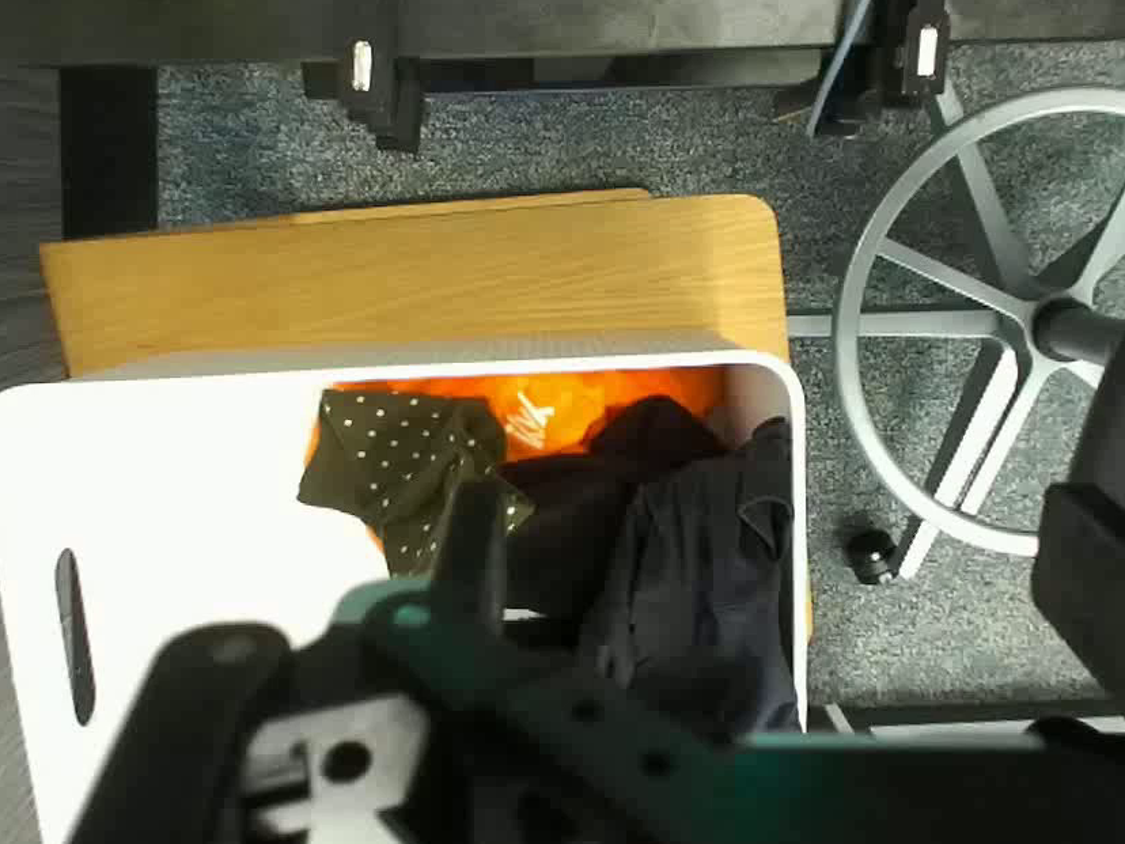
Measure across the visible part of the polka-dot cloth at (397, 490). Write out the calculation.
Real span ~ 9.1 cm
Edge pixels: (384, 547), (420, 396)
Apparent span = sqrt((420 - 384)**2 + (547 - 396)**2) = 155 px
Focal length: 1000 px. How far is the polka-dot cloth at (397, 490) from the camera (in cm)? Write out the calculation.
Depth = focal length * real span / apparent span = 1000 * 9.1 / 155 = 58.7 cm
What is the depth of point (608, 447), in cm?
57.1
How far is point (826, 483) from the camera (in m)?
1.349
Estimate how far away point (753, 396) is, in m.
0.517
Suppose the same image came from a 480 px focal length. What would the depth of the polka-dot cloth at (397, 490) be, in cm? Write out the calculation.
Depth = focal length * real span / apparent span = 480 * 9.1 / 155 = 28.2 cm
